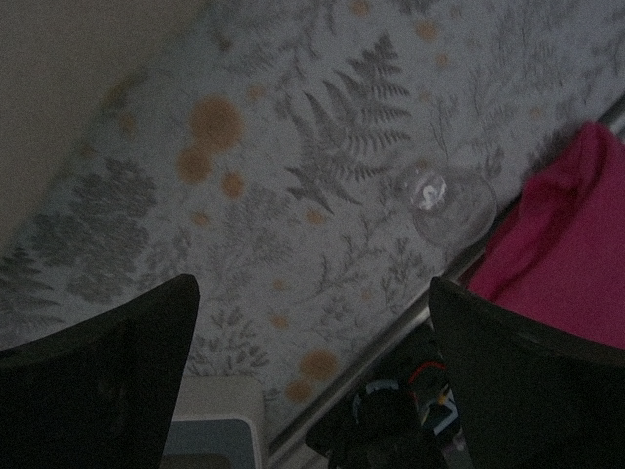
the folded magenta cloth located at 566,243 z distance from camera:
312 millimetres.
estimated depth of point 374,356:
409 millimetres.
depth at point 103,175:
349 millimetres.
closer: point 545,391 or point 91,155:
Point 545,391.
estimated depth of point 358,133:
338 millimetres.
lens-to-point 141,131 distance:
337 millimetres.
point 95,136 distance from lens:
339 millimetres.
